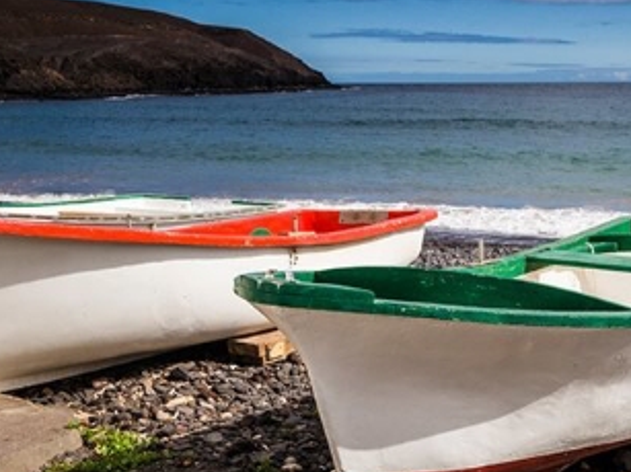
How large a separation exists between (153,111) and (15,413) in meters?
73.3

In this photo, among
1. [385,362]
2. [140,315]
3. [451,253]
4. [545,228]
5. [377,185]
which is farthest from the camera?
[377,185]

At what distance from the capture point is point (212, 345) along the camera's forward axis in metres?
8.40

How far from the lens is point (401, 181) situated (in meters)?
28.3

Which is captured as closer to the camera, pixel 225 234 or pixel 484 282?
pixel 484 282

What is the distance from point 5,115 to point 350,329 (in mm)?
67302

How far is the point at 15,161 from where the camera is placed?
116 ft

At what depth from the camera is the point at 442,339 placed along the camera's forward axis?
12.9 feet

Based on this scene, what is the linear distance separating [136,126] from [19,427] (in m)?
54.4

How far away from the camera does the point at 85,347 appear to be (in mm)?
7143

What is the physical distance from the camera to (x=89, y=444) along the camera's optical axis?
6189mm

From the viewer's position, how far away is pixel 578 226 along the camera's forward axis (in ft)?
57.3

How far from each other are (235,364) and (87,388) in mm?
1189

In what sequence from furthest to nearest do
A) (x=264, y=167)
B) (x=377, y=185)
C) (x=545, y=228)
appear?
(x=264, y=167) > (x=377, y=185) > (x=545, y=228)

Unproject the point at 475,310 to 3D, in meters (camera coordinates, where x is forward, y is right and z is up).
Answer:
(3.83, 0.72, -0.33)

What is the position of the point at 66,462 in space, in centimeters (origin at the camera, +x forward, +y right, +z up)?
(594, -151, -141)

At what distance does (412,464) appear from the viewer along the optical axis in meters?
4.22

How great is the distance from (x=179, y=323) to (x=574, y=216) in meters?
13.5

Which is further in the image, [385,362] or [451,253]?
[451,253]

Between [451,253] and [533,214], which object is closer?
[451,253]

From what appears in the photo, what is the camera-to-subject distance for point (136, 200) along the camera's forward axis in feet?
34.4

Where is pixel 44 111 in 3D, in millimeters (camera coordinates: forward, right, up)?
(74976, -21584, 10321)

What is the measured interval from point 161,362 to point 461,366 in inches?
178
